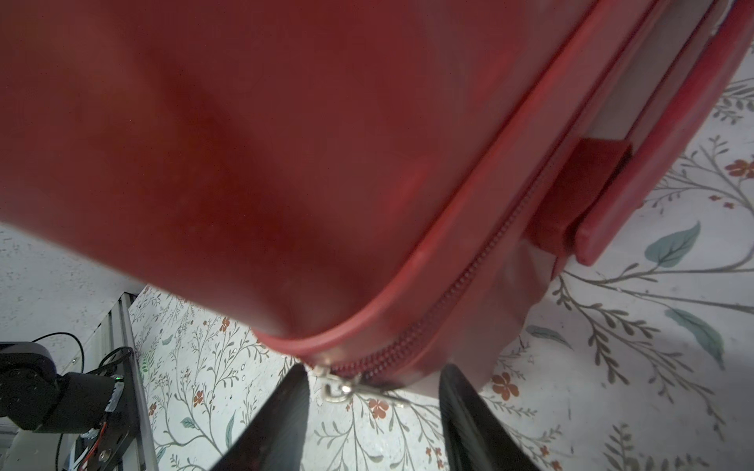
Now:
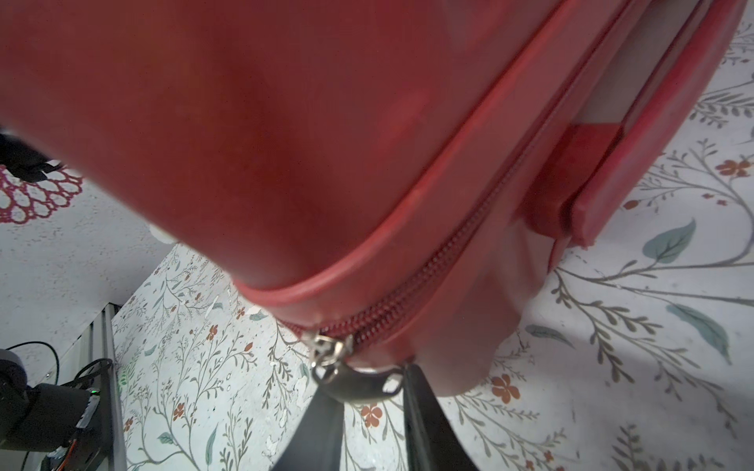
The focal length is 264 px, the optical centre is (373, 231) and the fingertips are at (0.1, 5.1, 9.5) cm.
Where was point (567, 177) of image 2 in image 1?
[573, 200]
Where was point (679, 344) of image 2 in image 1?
[674, 348]
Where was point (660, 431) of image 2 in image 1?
[651, 431]
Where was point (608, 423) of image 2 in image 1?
[601, 422]
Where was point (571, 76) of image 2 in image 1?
[577, 108]
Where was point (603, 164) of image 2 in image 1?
[608, 188]
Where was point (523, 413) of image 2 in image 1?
[521, 410]
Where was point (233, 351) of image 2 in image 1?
[245, 343]
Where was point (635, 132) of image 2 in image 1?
[641, 155]
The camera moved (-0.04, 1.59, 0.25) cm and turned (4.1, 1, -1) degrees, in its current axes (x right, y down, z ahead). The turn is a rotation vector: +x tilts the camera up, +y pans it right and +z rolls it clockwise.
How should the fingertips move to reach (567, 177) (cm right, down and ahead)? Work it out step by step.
In image 1: (573, 200)
Lens distortion: small
Corrected for the turn = (573, 200) rotated by (-4.1, -1, 1) degrees = (565, 223)
Shift in y = 223 − 177 = 46 px
Pixels from centre = 223 − 231 = -8 px
Depth = (focal length × move down − pixels from centre × move ahead) ÷ shift = (264 × 1.59 − (-8) × 0.25) ÷ 46 = (419.76 − (-2)) ÷ 46 = 421.76 ÷ 46 = 9.2 cm
Right of the camera = (x − centre x) × depth ÷ focal length = (567 − 373) × 9.2 ÷ 264 = 6.8 cm
Down from the camera = (y − centre y) × depth ÷ focal length = (177 − 231) × 9.2 ÷ 264 = -1.9 cm
From the fingertips = (right, down, depth) − fingertips = (6.8, -1.9, 9.2) − (0.1, 5.1, 9.5) = (6.7, -7.0, -0.3) cm
Would closing now pinch that exact spot? no
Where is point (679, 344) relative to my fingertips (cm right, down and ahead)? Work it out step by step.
In image 1: (674, 348)
Lens distortion: small
Corrected for the turn = (674, 348) rotated by (-4.1, -1, 1) degrees = (672, 374)
Shift in y = 374 − 344 = 30 px
Pixels from centre = 374 − 231 = 143 px
Depth = (focal length × move down − pixels from centre × move ahead) ÷ shift = (264 × 1.59 − 143 × 0.25) ÷ 30 = (419.76 − 35.75) ÷ 30 = 384.01 ÷ 30 = 12.8 cm
Right of the camera ≈ 14.9 cm
Down from the camera ≈ 5.1 cm
From the fingertips = (right, down, depth) − fingertips = (14.9, 5.1, 12.8) − (0.1, 5.1, 9.5) = (14.8, 0.0, 3.3) cm
Would closing now pinch that exact spot? no
